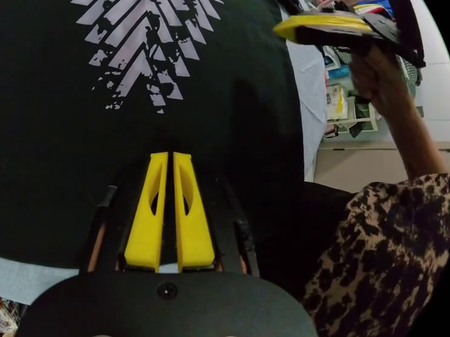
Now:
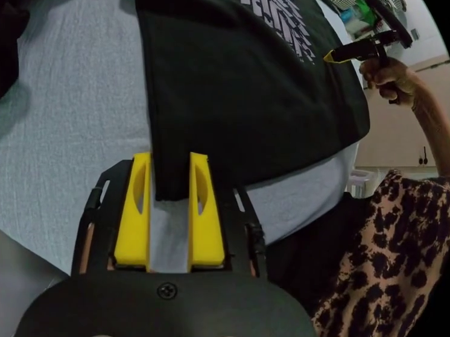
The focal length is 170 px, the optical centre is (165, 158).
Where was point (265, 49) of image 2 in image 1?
[45, 84]
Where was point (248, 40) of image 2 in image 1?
[26, 71]
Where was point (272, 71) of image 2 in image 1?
[37, 120]
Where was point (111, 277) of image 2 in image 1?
on the gripper
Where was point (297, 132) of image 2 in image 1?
[47, 216]
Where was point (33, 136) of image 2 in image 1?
out of view
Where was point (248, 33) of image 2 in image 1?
[35, 59]
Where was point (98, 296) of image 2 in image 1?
on the gripper
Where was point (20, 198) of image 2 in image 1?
out of view
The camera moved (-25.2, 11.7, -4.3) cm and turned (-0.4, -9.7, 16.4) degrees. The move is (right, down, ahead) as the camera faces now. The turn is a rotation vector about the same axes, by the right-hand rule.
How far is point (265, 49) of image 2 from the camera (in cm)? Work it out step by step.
Match in image 1: (45, 84)
Lens distortion: too large to triangulate
Depth ≈ 19.2 cm
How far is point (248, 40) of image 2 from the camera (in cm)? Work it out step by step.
Match in image 1: (26, 71)
Lens distortion: too large to triangulate
Depth ≈ 18.9 cm
